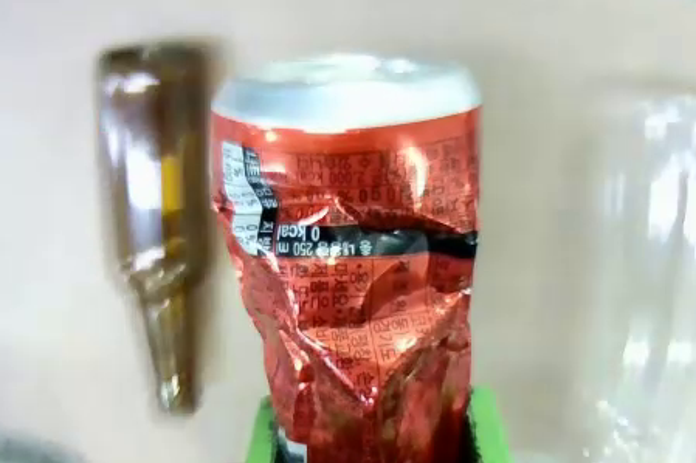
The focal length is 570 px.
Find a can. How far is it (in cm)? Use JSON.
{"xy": [348, 181], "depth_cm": 9.5}
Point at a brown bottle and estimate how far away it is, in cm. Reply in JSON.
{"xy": [154, 89], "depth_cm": 22.3}
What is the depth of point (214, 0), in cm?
24.0
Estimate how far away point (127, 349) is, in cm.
32.0
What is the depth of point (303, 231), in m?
0.098
